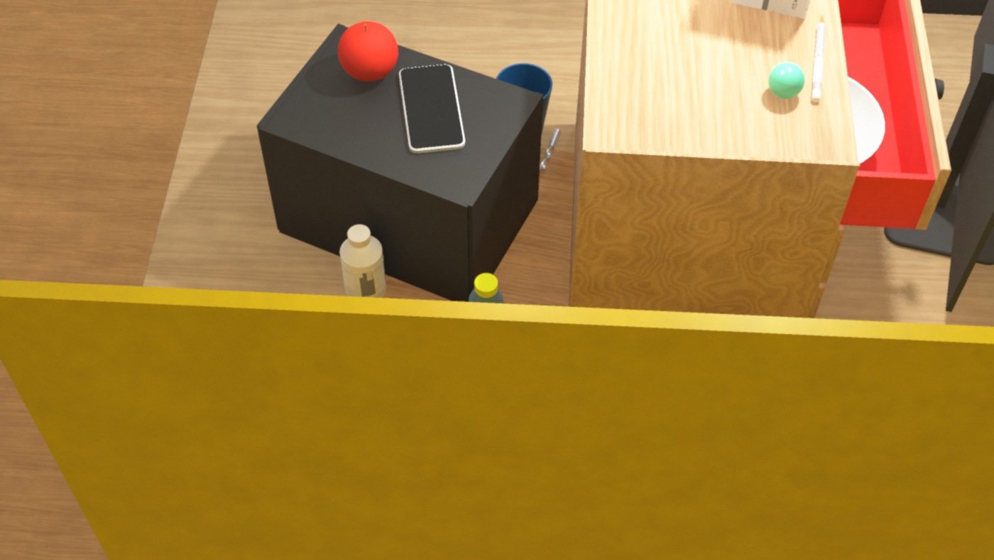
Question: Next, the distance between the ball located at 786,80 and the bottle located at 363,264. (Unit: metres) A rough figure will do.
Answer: 0.6

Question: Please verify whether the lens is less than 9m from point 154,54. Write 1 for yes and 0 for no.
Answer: 1

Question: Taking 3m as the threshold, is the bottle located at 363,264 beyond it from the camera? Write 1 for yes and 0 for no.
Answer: 0

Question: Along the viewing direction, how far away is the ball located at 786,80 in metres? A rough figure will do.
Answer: 1.5

